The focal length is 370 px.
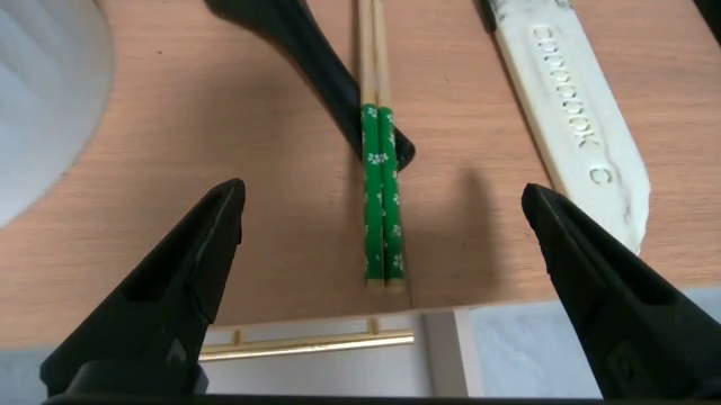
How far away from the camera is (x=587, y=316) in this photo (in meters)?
0.09

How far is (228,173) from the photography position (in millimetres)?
164

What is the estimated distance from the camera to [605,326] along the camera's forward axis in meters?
0.08

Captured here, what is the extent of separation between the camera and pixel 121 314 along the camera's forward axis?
0.07m

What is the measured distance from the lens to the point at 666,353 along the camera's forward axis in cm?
6.6

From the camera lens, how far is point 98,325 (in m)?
0.07

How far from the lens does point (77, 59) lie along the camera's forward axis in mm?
148
